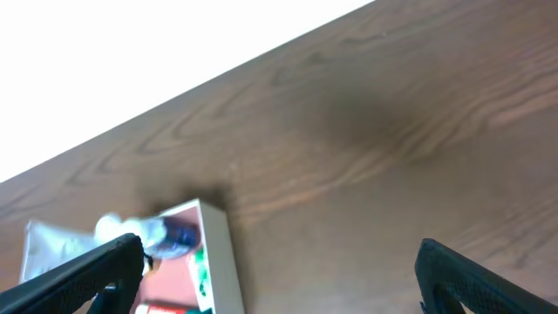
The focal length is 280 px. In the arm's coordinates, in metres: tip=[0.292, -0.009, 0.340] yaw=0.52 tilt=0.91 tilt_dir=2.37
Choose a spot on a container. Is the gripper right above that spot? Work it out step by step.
Container: pixel (218, 252)
Where the gripper would land: (361, 279)
Offset right in the picture: about -0.196 m
Offset up in the picture: about 0.036 m
Picture right, in the arm's axes = (cos(yaw), sin(yaw)) = (cos(0.52), sin(0.52)) = (0.868, 0.497)
Picture up, in the arm's axes = (-sin(yaw), cos(yaw)) = (-0.497, 0.868)
Move = offset right * picture right + offset up * picture up = -0.196 * (0.868, 0.497) + 0.036 * (-0.497, 0.868) = (-0.188, -0.066) m
New position = tip + move = (0.292, -0.009) + (-0.188, -0.066) = (0.104, -0.075) m
Length of the move = sqrt((-0.188)^2 + (-0.066)^2) = 0.199 m
Lined up (within 0.02 m)? 0.199 >= 0.02, so no
